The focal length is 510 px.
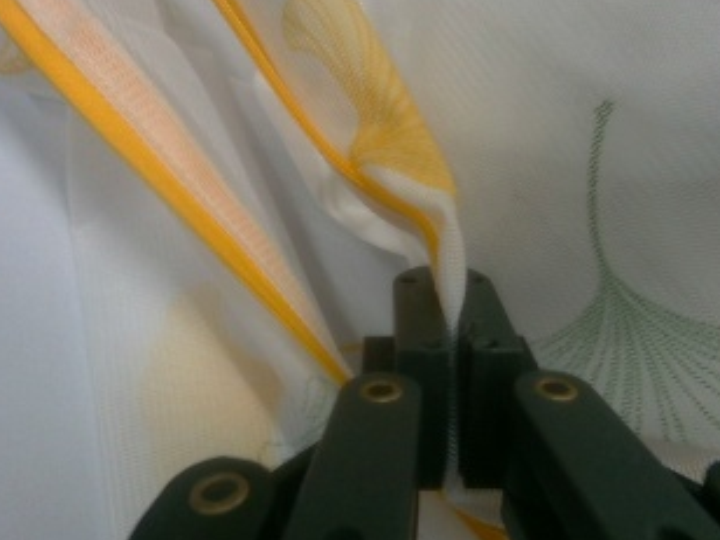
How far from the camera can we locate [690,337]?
0.120 m

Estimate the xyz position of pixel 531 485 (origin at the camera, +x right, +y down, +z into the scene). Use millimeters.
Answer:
(23, 29, 66)

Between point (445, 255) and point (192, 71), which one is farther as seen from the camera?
point (192, 71)

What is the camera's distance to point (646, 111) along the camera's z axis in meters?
0.099

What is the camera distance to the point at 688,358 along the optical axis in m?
0.121

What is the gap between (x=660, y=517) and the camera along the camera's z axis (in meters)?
0.047

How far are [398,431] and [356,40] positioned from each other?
85 mm

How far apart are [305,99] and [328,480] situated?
0.304ft

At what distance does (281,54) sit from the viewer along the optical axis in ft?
0.386

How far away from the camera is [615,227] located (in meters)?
0.118

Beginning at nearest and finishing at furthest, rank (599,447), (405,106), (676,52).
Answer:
(599,447), (676,52), (405,106)

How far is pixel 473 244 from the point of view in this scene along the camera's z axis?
135mm

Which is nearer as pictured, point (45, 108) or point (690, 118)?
point (690, 118)

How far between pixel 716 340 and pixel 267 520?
116 millimetres

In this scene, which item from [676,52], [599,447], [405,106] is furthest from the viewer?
[405,106]

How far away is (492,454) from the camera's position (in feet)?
0.252

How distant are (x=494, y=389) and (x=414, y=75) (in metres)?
0.079

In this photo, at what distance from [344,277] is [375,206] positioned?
0.021 metres

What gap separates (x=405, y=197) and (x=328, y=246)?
0.030 m

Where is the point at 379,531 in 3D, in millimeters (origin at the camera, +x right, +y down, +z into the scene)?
(2, 25, 47)

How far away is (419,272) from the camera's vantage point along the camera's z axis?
0.108 metres

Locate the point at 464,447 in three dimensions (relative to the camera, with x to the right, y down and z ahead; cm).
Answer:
(1.6, 2.8, 7.8)

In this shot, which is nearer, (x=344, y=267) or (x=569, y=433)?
(x=569, y=433)
